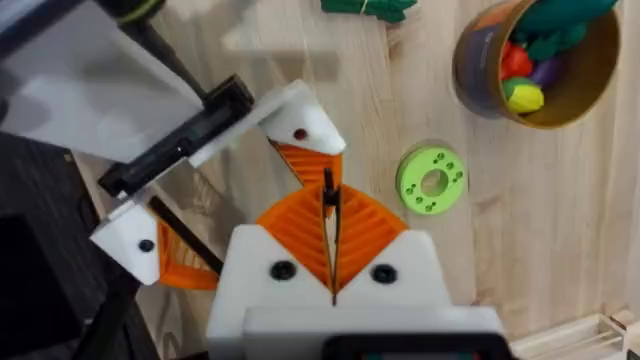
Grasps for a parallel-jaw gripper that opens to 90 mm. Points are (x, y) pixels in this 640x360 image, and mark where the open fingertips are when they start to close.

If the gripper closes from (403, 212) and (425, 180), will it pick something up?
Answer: Yes

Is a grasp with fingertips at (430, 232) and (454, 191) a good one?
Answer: No

